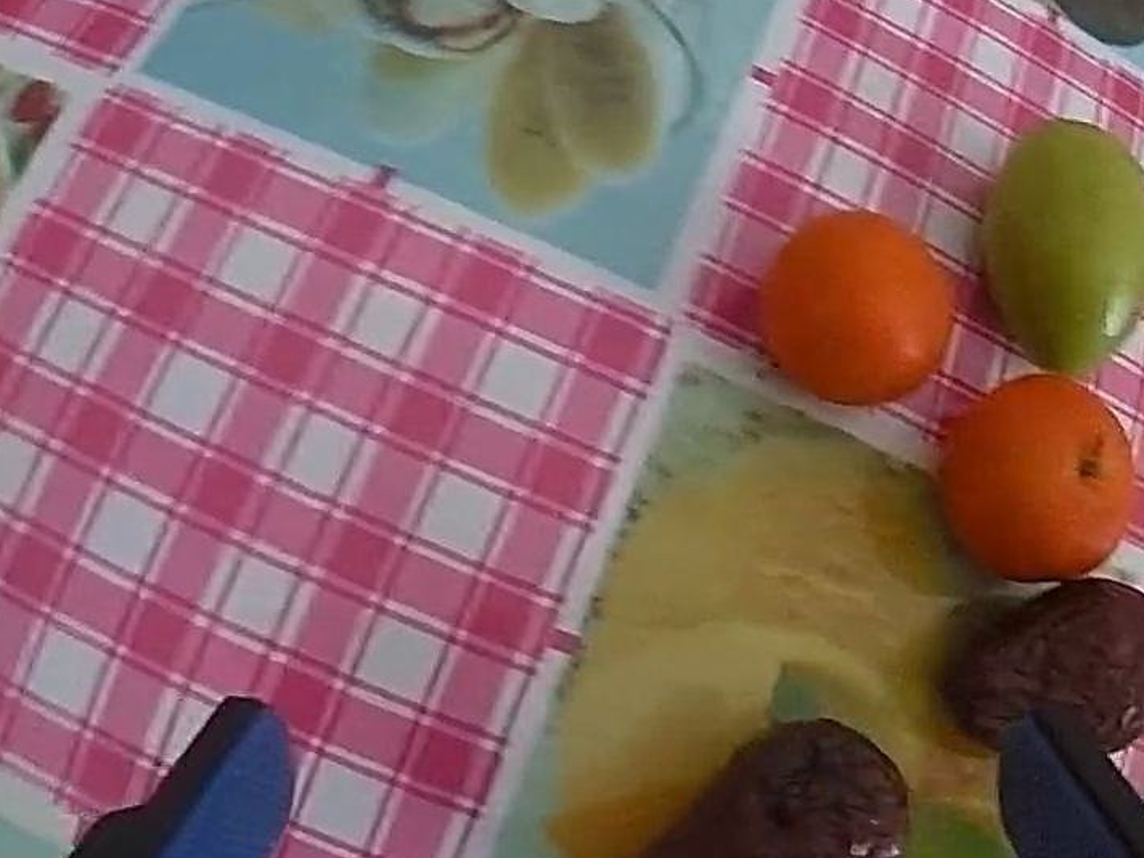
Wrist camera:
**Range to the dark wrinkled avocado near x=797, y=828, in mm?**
about 139 mm

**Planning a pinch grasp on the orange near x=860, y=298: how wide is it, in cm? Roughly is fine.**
about 3 cm

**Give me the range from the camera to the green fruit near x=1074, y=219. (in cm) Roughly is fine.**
about 18 cm

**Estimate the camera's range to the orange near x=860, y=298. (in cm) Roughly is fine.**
about 16 cm

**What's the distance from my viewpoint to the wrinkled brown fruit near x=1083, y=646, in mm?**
about 161 mm

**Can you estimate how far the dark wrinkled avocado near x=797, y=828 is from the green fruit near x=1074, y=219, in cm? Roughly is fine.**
about 12 cm

